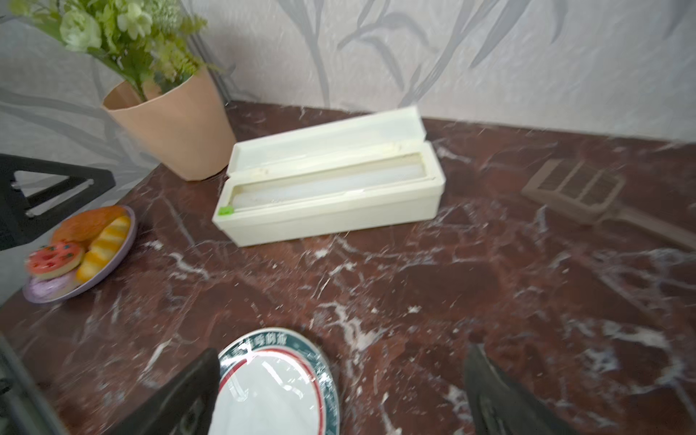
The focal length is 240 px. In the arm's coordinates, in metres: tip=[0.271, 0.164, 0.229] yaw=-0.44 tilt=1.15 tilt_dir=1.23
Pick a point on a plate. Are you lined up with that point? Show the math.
Plate: at (279, 394)
Going straight down, the gripper lands at: (382, 404)
Gap right in the picture ≈ -0.117 m
Gap up in the picture ≈ 0.008 m
Picture right, in the arm's axes = (cos(yaw), sin(yaw)) = (cos(-0.44), sin(-0.44)) = (0.905, -0.426)
Picture up, in the arm's axes = (-sin(yaw), cos(yaw)) = (0.426, 0.905)
Move = gap right × picture right + gap up × picture up = -0.117 × (0.905, -0.426) + 0.008 × (0.426, 0.905) = (-0.102, 0.057) m
Goal = tip + move = (0.271, 0.164) + (-0.102, 0.057) = (0.169, 0.221) m
Distance to move = √((-0.102)² + 0.057²) = 0.117 m
Lined up (within 0.02 m)? 0.117 ≥ 0.02, so no
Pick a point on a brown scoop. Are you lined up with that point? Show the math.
Brown scoop: at (578, 191)
Going straight down, the gripper lands at: (382, 404)
Gap right in the picture ≈ 0.299 m
Gap up in the picture ≈ 0.227 m
Picture right, in the arm's axes = (cos(yaw), sin(yaw)) = (cos(-0.44), sin(-0.44)) = (0.905, -0.426)
Picture up, in the arm's axes = (-sin(yaw), cos(yaw)) = (0.426, 0.905)
Move = gap right × picture right + gap up × picture up = 0.299 × (0.905, -0.426) + 0.227 × (0.426, 0.905) = (0.367, 0.078) m
Goal = tip + move = (0.271, 0.164) + (0.367, 0.078) = (0.638, 0.242) m
Distance to move = √(0.367² + 0.078²) = 0.375 m
Lined up (within 0.02 m)? 0.375 ≥ 0.02, so no
